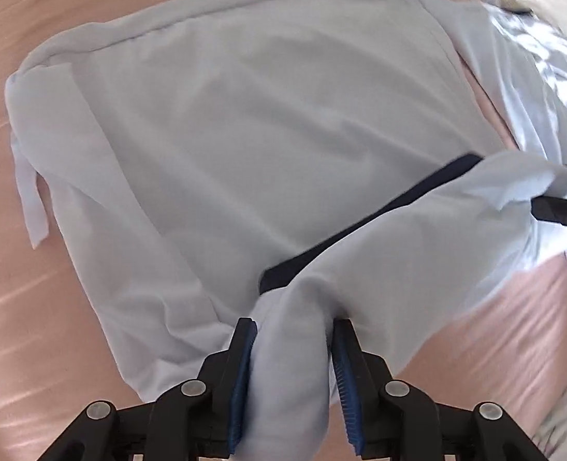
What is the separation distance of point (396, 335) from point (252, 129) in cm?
11.0

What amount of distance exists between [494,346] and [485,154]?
0.438 feet

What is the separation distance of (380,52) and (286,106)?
0.084m

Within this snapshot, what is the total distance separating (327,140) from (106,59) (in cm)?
12.6

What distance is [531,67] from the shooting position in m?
0.211

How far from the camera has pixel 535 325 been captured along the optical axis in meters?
0.186

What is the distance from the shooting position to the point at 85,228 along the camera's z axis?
0.381 feet

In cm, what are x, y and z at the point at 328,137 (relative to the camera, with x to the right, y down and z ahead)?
(2.3, -4.7, 15.6)

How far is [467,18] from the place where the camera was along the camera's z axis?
205mm

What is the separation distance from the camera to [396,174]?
163 millimetres

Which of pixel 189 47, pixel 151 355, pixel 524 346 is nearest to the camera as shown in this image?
pixel 151 355

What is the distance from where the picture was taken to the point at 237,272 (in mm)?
134

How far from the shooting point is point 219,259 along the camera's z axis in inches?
5.23

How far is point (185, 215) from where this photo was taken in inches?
5.20

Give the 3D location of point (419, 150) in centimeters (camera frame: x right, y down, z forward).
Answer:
(7.9, -4.7, 17.0)

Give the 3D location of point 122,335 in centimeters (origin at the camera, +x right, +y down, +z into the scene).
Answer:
(-6.6, 4.2, 11.3)

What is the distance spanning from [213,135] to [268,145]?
0.086 feet

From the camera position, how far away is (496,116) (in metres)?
0.203

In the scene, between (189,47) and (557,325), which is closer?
(189,47)

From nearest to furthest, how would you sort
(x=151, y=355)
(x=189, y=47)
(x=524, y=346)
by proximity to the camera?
(x=151, y=355) < (x=189, y=47) < (x=524, y=346)

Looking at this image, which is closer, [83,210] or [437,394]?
[83,210]

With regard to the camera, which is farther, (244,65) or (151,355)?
(244,65)

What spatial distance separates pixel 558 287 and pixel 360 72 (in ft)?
0.813
